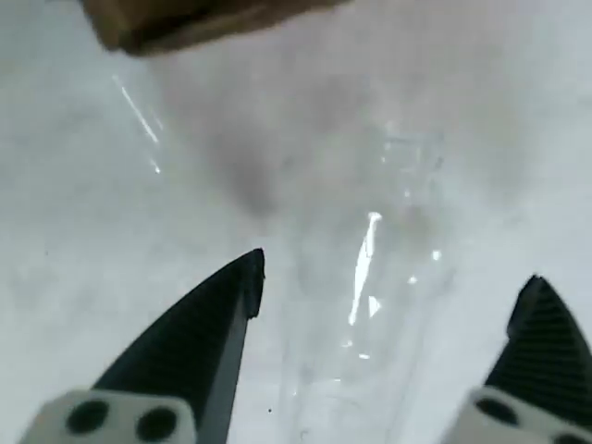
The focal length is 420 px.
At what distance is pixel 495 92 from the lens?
4.58 inches

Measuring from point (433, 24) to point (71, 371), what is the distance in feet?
0.59

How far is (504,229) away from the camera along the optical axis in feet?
0.44

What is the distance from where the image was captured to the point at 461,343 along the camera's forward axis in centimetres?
15.3

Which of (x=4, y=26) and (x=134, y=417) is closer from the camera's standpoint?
(x=134, y=417)

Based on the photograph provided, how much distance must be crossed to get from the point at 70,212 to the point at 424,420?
0.15 m

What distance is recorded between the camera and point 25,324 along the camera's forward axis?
15.9 cm

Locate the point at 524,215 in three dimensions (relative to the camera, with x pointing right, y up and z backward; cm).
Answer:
(6.9, 0.2, -13.1)

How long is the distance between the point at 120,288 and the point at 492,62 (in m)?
0.14

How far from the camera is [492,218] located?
0.437ft

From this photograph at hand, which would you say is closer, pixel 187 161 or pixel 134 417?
pixel 134 417

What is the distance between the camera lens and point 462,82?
0.12 meters

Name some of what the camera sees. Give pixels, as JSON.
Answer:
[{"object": "uncapped clear bottle", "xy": [366, 277]}]

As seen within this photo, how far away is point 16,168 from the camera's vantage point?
5.24 inches

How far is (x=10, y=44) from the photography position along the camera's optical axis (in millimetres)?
118

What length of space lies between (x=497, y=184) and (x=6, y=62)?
15.0cm

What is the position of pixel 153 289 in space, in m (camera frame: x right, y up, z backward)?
(-0.055, -0.024, -0.152)
